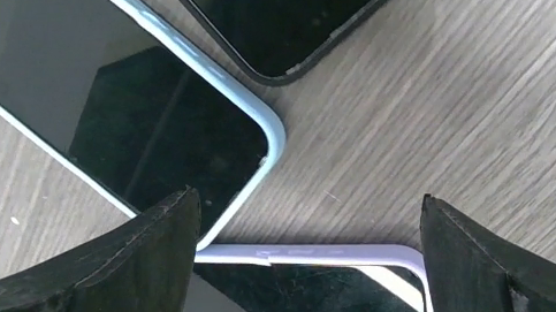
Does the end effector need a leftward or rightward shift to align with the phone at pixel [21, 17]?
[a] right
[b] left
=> b
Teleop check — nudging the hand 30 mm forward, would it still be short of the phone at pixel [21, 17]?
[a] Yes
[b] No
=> a
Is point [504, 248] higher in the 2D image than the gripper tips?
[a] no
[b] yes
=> a
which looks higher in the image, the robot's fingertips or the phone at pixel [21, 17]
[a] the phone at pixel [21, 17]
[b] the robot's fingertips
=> a
